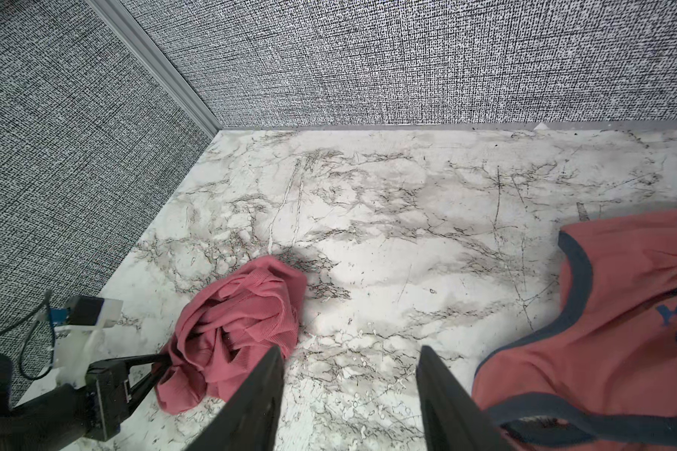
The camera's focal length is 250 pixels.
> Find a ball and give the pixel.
no ball in view
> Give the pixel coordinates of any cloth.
(238,324)
